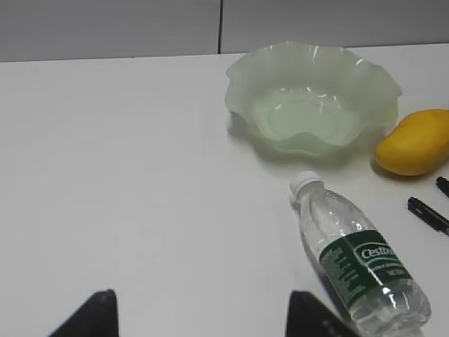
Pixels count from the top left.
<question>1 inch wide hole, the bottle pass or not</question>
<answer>Nope.</answer>
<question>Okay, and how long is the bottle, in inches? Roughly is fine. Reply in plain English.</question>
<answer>I'd guess 7 inches.</answer>
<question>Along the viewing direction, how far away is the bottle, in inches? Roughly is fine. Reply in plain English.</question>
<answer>Looks like 15 inches.</answer>
